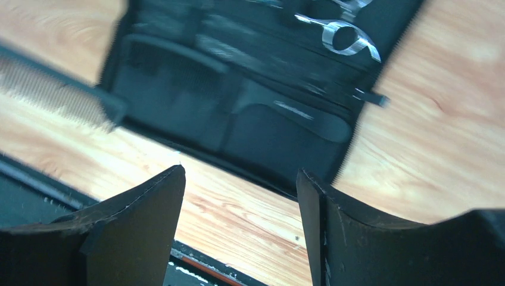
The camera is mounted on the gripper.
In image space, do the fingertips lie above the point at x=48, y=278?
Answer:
yes
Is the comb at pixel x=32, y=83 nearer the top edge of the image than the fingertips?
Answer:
yes
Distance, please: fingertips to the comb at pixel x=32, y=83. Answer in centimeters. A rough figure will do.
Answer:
27 cm
